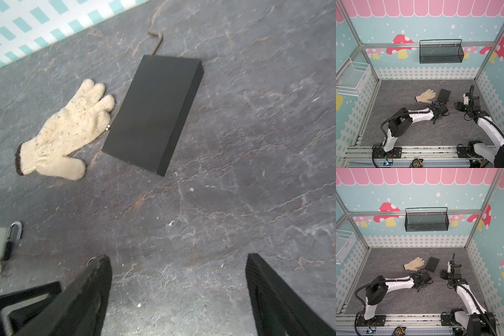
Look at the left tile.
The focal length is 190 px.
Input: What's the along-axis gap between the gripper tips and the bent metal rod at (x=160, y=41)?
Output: 32 cm in the pointing direction.
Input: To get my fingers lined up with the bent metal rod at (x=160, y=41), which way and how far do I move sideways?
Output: Roughly 3 cm left.
